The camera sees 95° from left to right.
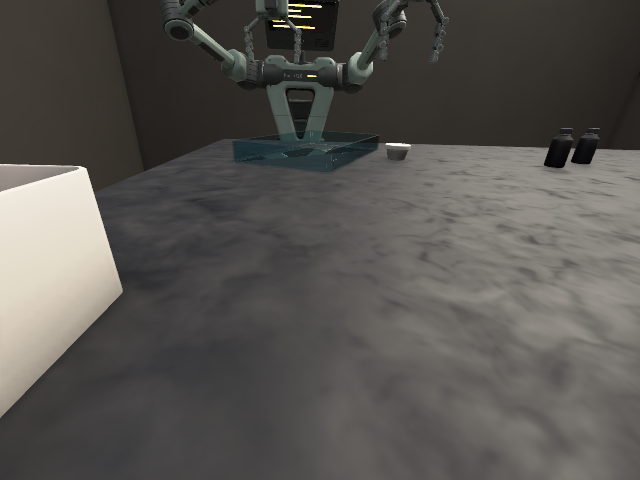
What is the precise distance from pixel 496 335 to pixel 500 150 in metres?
0.987

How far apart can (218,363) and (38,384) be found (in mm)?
76

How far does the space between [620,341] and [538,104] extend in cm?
266.8

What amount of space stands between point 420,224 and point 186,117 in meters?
2.229

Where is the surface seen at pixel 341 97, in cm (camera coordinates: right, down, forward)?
(15.2, -101.0, 207.4)

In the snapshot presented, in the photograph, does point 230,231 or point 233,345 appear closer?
point 233,345

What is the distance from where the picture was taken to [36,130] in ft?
4.370

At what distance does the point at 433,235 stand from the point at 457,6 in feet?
7.595

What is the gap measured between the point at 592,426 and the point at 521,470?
4.3cm

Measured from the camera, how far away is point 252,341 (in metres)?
0.155

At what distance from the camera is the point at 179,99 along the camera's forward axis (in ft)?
6.675

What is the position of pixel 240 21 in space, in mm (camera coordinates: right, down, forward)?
(-507, -1393, 1865)

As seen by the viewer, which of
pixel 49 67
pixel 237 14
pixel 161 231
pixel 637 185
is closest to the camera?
pixel 161 231

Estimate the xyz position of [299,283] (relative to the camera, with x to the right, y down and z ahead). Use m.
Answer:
(-0.015, 0.031, 0.207)

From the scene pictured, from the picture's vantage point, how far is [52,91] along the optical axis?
1.414 metres

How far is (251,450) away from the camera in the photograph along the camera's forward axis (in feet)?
0.350

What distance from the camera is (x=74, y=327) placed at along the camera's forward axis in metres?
0.151

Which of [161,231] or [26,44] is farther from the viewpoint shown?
[26,44]

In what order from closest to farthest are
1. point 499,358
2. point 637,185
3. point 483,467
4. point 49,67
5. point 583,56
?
point 483,467 < point 499,358 < point 637,185 < point 49,67 < point 583,56

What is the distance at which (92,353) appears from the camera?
145 mm

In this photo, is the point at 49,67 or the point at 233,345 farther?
the point at 49,67

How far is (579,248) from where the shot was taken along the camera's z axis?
0.276 meters

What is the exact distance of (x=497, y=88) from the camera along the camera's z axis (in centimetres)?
209.3
